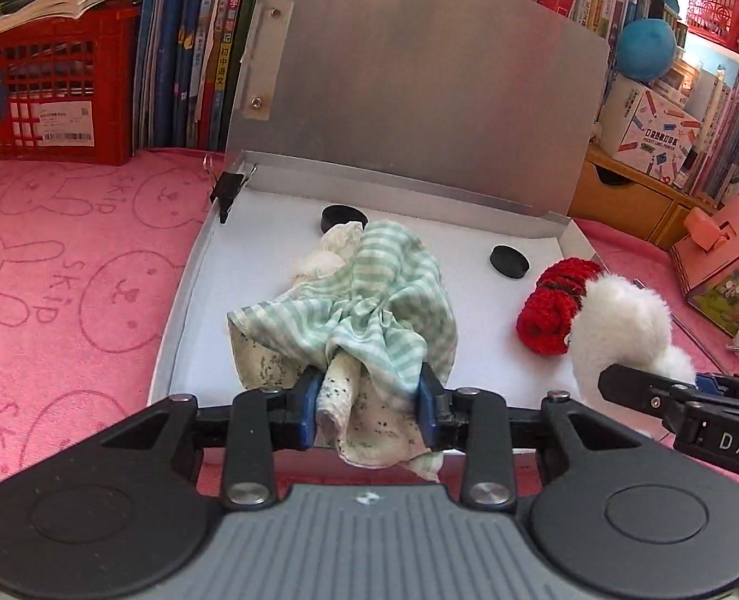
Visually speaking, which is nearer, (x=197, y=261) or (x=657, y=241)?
(x=197, y=261)

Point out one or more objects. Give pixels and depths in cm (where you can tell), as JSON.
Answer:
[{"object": "green striped cloth", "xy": [371, 294], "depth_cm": 15.5}, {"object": "black binder clip", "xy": [229, 188], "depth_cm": 24.3}, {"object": "red crate", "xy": [32, 97]}, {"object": "open metal case", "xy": [562, 239], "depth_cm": 35.6}]

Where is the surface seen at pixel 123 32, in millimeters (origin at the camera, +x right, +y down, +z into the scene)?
(-191, -203, 221)

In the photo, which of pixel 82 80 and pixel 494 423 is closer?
pixel 494 423

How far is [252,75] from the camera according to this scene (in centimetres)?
27.2

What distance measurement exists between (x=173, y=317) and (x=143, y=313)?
0.052m

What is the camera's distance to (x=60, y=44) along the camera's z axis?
8.25 inches

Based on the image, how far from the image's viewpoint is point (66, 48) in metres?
0.214

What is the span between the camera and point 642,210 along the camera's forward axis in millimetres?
420

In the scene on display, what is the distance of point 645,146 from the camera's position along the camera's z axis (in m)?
0.370

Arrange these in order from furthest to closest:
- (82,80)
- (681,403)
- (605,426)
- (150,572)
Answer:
1. (82,80)
2. (681,403)
3. (605,426)
4. (150,572)

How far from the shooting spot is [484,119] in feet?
1.036

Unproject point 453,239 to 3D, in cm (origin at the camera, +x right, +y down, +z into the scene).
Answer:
(6.9, -4.9, 32.7)

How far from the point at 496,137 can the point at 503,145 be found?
0.010 meters

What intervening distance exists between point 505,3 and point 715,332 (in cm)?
43.5

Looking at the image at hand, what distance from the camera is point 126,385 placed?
16.9 cm

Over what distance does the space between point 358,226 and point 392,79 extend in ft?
0.474

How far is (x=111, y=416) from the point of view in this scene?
15.6cm
